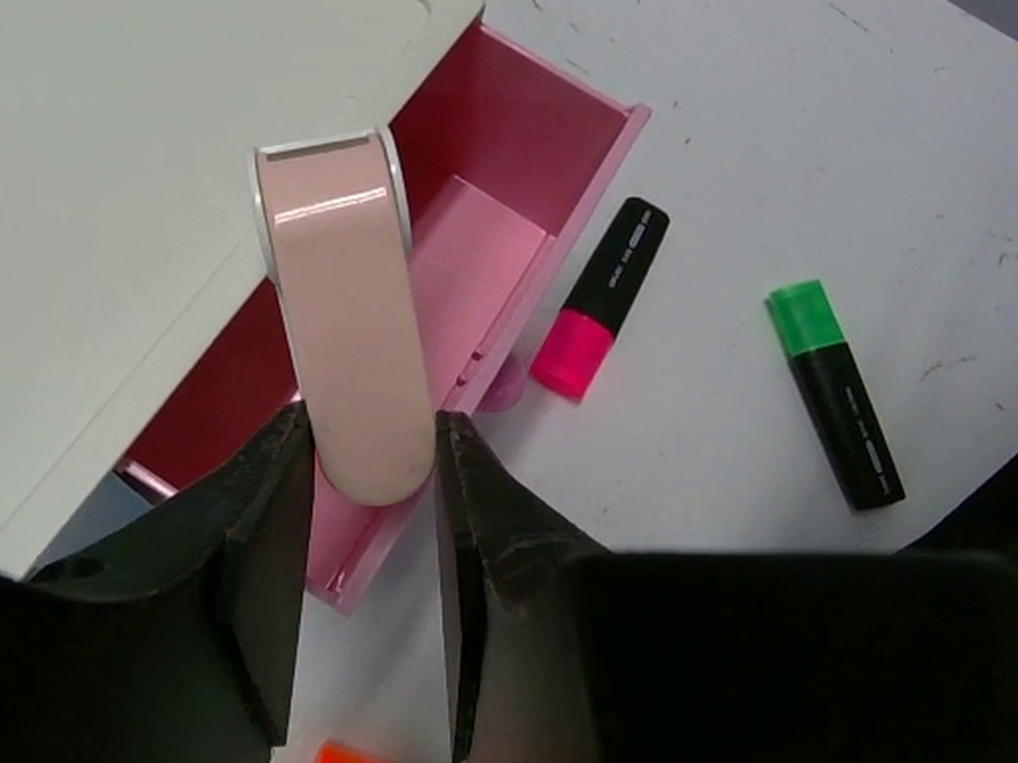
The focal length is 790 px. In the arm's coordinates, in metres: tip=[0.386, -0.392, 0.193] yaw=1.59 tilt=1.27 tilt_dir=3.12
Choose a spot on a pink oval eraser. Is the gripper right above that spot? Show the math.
Pink oval eraser: pixel (349, 323)
Where the gripper would land: (375, 428)
Gap right in the image ≈ -0.007 m
Gap up in the image ≈ 0.013 m
Image right, in the arm's axes = (cos(yaw), sin(yaw)) = (cos(1.59), sin(1.59)) = (-0.019, 1.000)
Image up, in the arm's axes = (-sin(yaw), cos(yaw)) = (-1.000, -0.019)
Move = gap right × image right + gap up × image up = -0.007 × (-0.019, 1.000) + 0.013 × (-1.000, -0.019) = (-0.013, -0.007) m
New position = tip + move = (0.386, -0.392) + (-0.013, -0.007) = (0.373, -0.399) m
Length of the move = √((-0.013)² + (-0.007)²) = 0.015 m
Lined up (within 0.02 m)? 0.015 < 0.02, so yes
